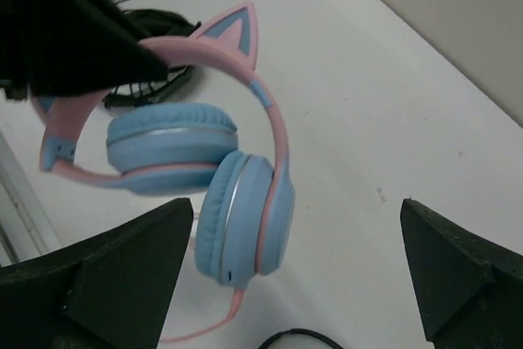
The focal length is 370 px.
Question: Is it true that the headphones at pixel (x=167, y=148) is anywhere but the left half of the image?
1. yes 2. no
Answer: 2

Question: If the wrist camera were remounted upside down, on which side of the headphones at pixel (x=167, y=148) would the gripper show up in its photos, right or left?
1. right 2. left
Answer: 2

